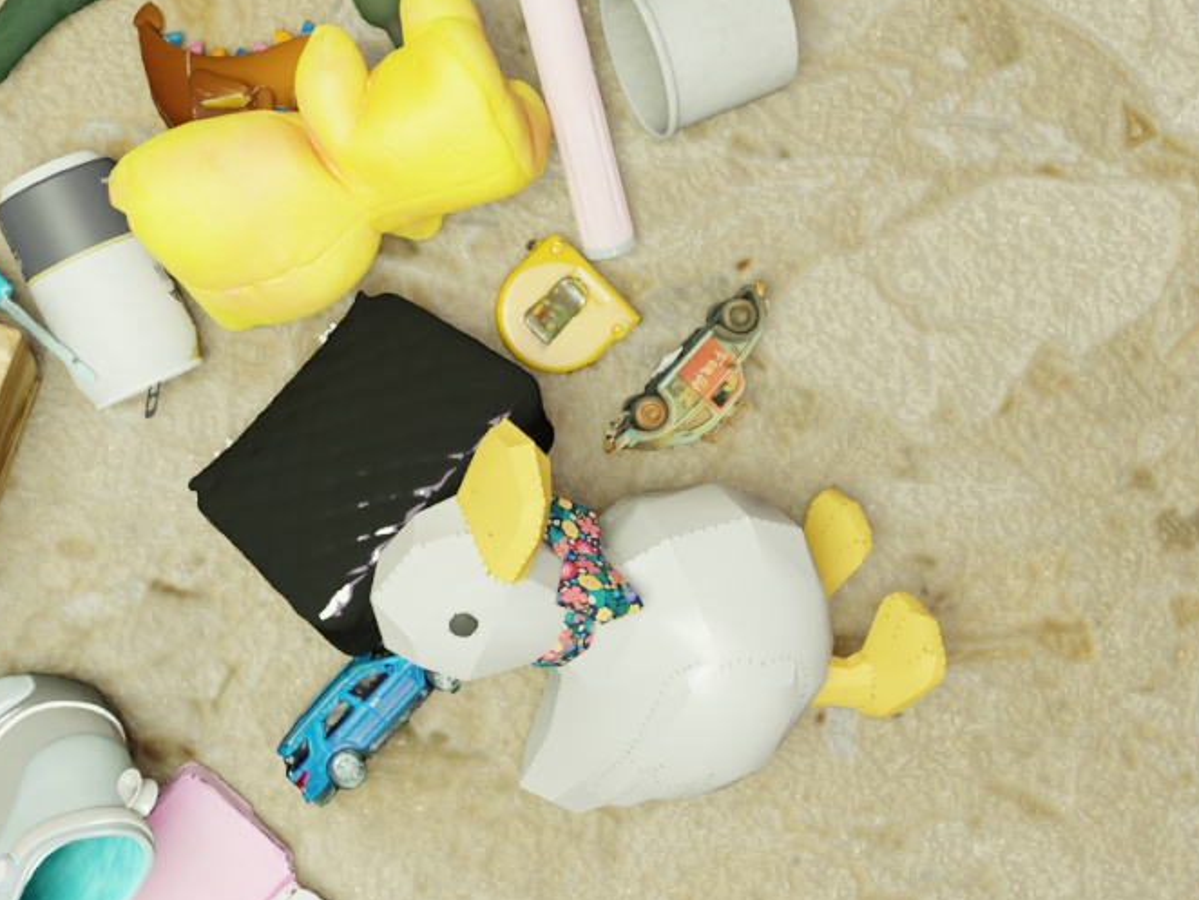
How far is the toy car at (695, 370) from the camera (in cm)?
82.4
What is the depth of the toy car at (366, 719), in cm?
82.8
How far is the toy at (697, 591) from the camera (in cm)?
77.0
